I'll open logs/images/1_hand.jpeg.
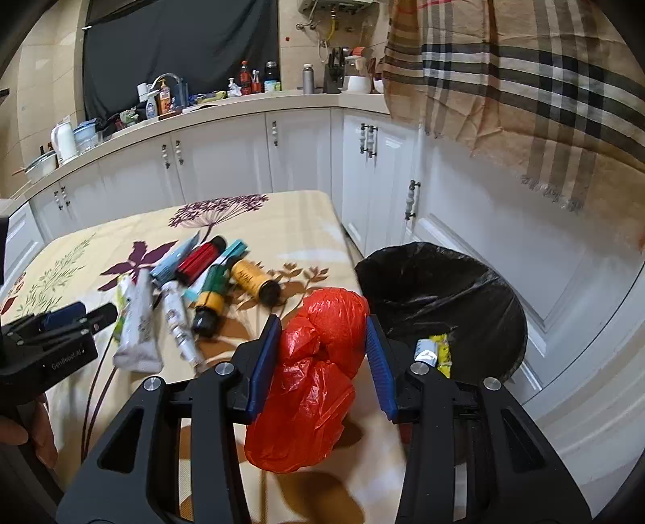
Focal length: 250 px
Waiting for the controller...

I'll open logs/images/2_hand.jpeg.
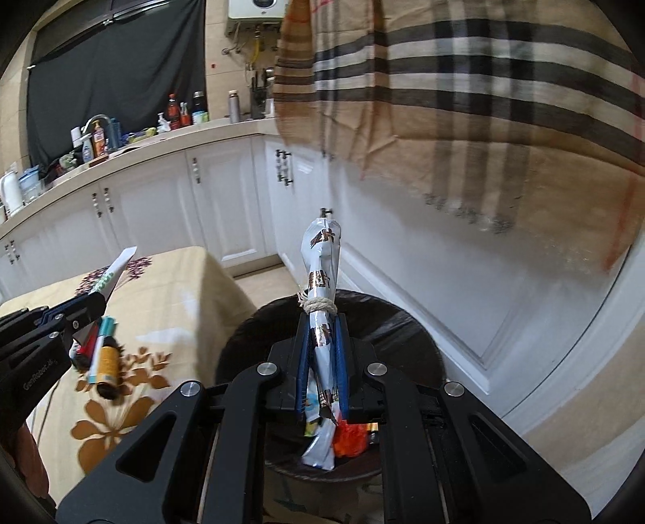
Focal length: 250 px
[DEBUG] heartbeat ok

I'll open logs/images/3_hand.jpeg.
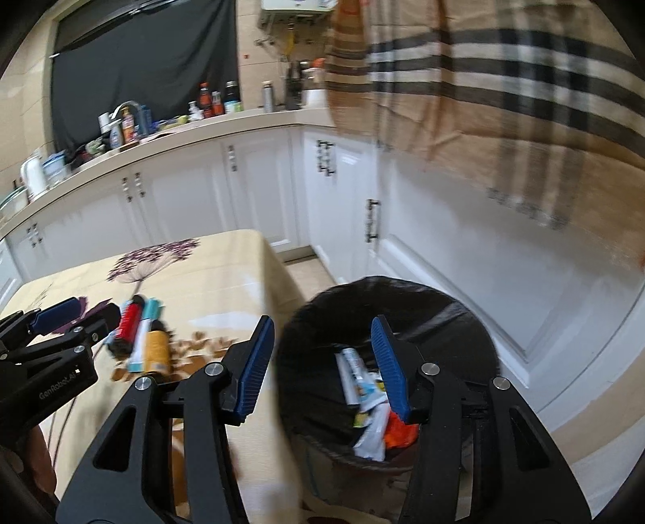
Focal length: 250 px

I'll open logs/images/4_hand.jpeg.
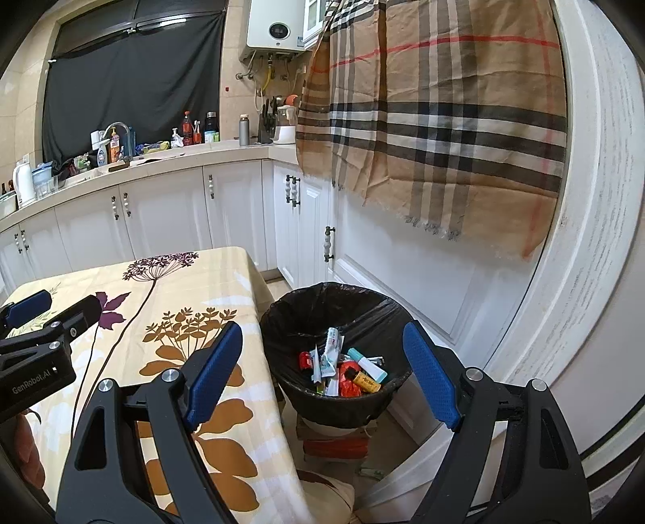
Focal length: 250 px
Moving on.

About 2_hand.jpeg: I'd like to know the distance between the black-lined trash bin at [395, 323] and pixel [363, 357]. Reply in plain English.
The segment joining the black-lined trash bin at [395, 323] and pixel [363, 357] has a length of 268 mm.
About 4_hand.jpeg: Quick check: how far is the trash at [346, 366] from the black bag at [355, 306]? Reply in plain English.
The actual distance between the trash at [346, 366] and the black bag at [355, 306] is close to 131 mm.
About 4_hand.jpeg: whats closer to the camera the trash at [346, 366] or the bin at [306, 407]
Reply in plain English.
Out of the trash at [346, 366] and the bin at [306, 407], closest to the camera is the bin.
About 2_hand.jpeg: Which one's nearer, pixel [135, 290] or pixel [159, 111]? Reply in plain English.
When pixel [135, 290] and pixel [159, 111] are compared by distance to the camera, the closer is pixel [135, 290].
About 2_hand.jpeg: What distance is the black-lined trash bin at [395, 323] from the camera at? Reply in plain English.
Relative to the camera, the black-lined trash bin at [395, 323] sits at a depth of 332 mm.
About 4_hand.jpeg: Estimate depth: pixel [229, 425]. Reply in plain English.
As far as I can tell, pixel [229, 425] is 176 mm from the camera.
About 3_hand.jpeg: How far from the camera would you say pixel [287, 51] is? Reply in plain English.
Relative to the camera, pixel [287, 51] sits at a depth of 1123 mm.
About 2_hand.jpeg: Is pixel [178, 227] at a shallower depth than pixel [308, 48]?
No.
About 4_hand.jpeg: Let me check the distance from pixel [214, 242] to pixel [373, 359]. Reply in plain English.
The distance separating pixel [214, 242] and pixel [373, 359] is roughly 1056 mm.
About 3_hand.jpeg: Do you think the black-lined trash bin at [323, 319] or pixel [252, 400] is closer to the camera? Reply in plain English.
Comparing the black-lined trash bin at [323, 319] with pixel [252, 400], the nearer to the camera is pixel [252, 400].
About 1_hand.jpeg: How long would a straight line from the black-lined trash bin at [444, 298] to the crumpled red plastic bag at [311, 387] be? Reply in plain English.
distance from the black-lined trash bin at [444, 298] to the crumpled red plastic bag at [311, 387] is roughly 372 mm
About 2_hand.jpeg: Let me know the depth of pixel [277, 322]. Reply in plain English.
The estimated depth of pixel [277, 322] from the camera is 359 mm.
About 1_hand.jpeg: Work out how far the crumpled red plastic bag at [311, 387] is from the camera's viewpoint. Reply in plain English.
The estimated depth of the crumpled red plastic bag at [311, 387] from the camera is 94 mm.
